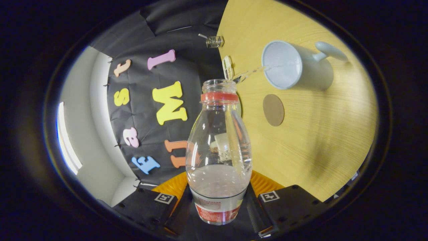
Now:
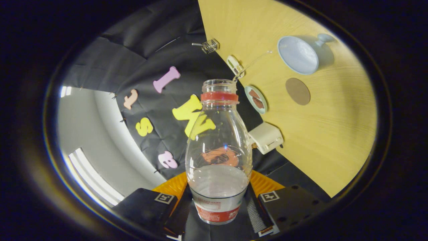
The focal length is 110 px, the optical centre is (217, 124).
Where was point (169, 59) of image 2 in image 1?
[173, 42]
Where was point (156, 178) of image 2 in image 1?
[115, 152]
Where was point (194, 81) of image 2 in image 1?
[185, 69]
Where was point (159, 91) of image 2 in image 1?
[150, 68]
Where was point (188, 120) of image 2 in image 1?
[163, 104]
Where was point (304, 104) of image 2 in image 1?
[274, 126]
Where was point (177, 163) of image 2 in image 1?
[138, 142]
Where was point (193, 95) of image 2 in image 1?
[177, 82]
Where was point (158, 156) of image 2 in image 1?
[124, 130]
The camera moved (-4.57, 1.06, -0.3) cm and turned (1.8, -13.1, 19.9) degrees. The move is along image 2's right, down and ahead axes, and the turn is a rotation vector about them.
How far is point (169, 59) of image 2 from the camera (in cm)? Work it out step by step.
Match in image 1: (173, 42)
Lens distortion: too large to triangulate
Estimated depth ≈ 77.3 cm
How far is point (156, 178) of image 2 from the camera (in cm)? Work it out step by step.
Match in image 1: (115, 152)
Lens distortion: too large to triangulate
Estimated depth ≈ 128.7 cm
